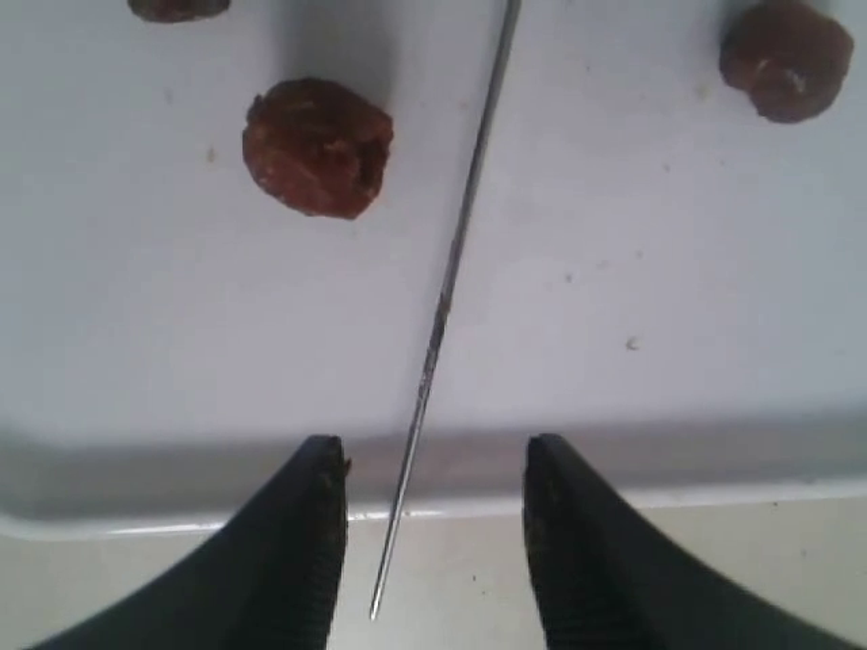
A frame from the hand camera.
Input: Suppose two copies of the tray seen at [660, 305] slid sideways at the same speed in opposite directions. Which way, left or right, is the one that exits the photo last going?
Output: left
Input: Which vertical edge of the frame is the closest one to the tray seen at [660, 305], left or right?
Output: right
